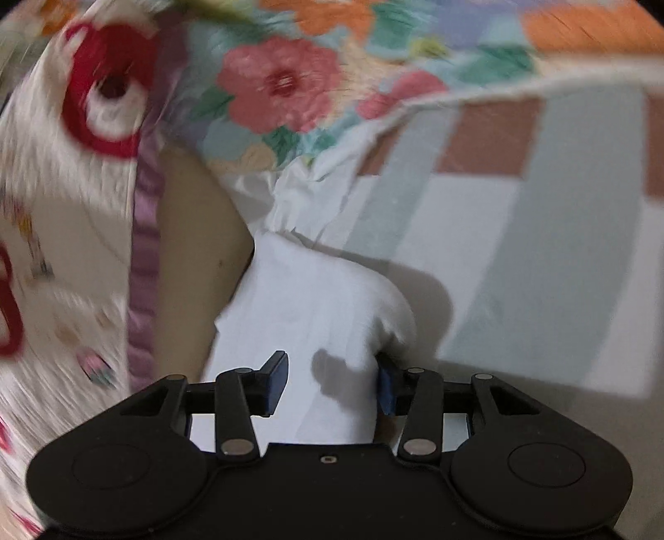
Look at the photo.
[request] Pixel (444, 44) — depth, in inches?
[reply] 6.3 in
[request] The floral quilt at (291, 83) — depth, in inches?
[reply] 13.3 in
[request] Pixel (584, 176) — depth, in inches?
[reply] 3.6 in
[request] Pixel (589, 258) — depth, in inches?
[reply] 3.3 in
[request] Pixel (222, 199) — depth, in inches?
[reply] 16.5 in
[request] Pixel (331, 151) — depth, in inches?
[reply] 11.9 in
